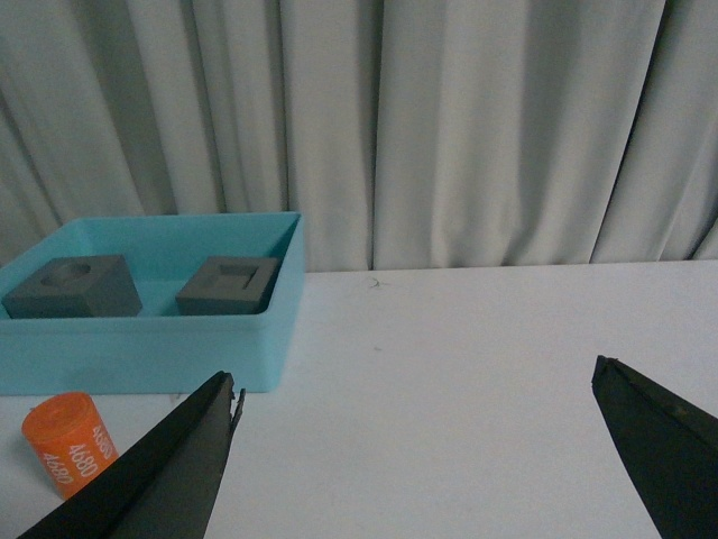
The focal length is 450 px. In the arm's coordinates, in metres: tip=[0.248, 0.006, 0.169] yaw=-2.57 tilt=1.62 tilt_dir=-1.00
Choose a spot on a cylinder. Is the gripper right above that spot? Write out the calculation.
Cylinder: at (71, 444)
Spot straight below the gripper: below the picture
Gap right in the picture ≈ -0.225 m
Gap up in the picture ≈ 0.151 m
Picture right, in the arm's axes = (cos(yaw), sin(yaw)) = (cos(-2.57), sin(-2.57)) = (-0.841, -0.541)
Picture up, in the arm's axes = (-sin(yaw), cos(yaw)) = (0.541, -0.841)
Move = gap right × picture right + gap up × picture up = -0.225 × (-0.841, -0.541) + 0.151 × (0.541, -0.841) = (0.271, -0.005) m
Target = tip + move = (0.248, 0.006) + (0.271, -0.005) = (0.519, 0.001) m
Distance to move = √(0.271² + (-0.005)²) = 0.271 m
Lined up (within 0.02 m)? 0.271 ≥ 0.02, so no
